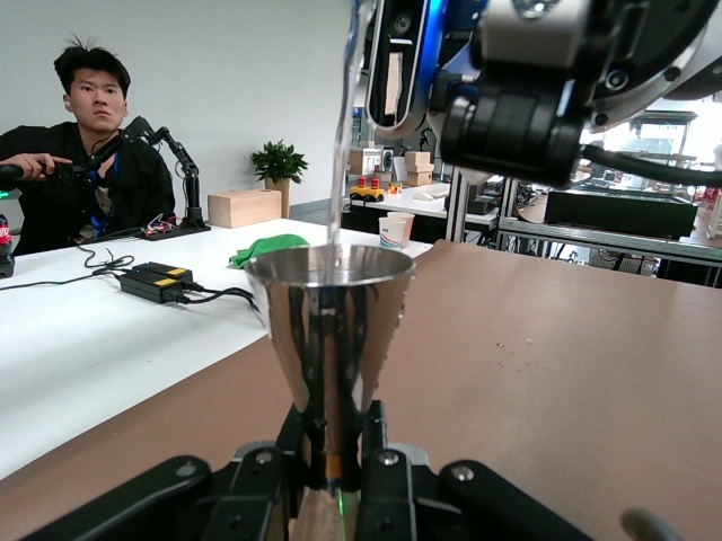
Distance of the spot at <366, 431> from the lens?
142 mm

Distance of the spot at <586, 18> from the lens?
157 mm

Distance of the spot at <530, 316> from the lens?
743 mm

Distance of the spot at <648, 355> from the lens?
626 mm

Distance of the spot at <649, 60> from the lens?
183 mm

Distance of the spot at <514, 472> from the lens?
384 mm

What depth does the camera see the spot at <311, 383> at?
116 mm

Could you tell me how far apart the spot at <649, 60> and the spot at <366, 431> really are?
190 mm

